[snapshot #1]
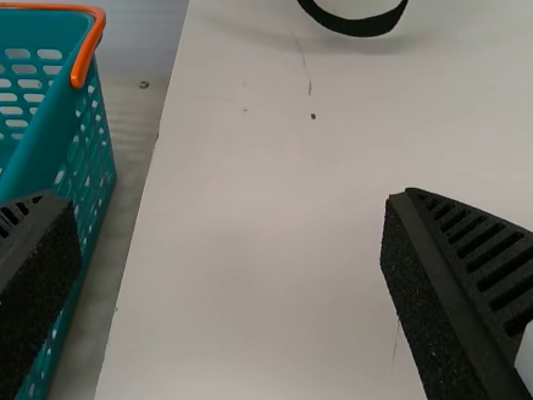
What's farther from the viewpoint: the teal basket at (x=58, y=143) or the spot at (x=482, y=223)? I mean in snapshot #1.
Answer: The teal basket at (x=58, y=143) lies farther out.
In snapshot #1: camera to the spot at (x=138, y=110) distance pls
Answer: It's roughly 60 centimetres from the lens.
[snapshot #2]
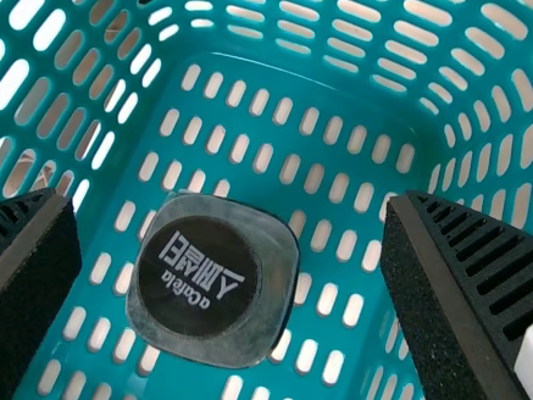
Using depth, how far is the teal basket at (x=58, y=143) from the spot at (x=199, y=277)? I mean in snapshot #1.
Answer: About 15 centimetres.
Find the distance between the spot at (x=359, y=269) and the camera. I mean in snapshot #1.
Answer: 32 centimetres.
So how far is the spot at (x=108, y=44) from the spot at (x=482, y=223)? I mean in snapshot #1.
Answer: That's roughly 83 centimetres.
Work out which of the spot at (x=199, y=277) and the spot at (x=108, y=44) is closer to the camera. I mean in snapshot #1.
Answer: The spot at (x=199, y=277), it seems.
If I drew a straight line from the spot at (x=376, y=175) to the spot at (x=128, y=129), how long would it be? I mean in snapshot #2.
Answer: Around 17 centimetres.
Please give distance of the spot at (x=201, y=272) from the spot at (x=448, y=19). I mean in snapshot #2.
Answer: That's roughly 18 centimetres.
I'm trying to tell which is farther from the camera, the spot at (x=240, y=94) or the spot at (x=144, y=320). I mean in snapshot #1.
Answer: The more distant is the spot at (x=240, y=94).
